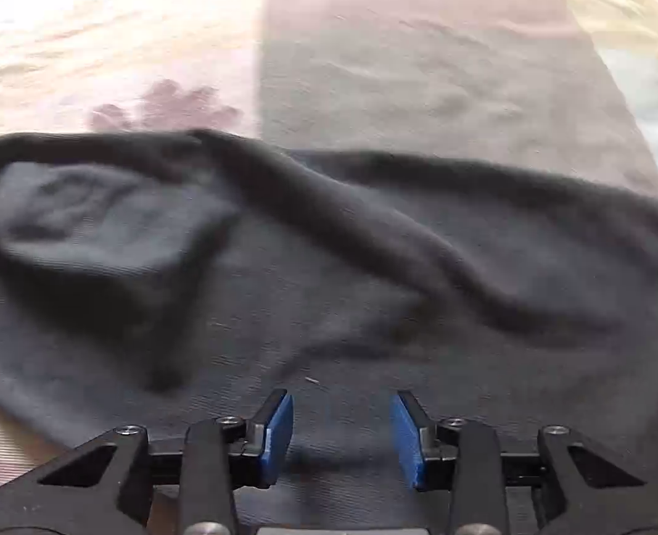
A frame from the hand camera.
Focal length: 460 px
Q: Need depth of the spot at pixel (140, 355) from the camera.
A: 0.187 m.
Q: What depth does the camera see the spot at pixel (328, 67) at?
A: 0.259 m.
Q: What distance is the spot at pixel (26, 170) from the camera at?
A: 0.231 m.
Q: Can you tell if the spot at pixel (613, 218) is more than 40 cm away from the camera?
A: No.
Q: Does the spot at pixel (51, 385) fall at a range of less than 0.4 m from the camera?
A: Yes.
